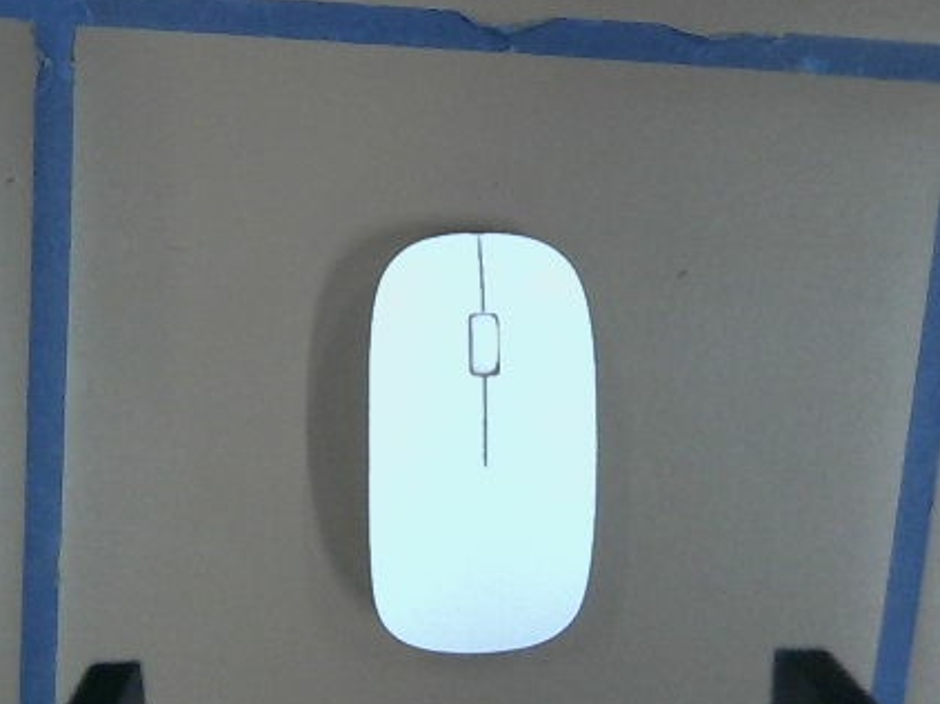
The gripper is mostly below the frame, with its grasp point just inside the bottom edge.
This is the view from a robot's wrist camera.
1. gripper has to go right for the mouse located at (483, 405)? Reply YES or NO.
YES
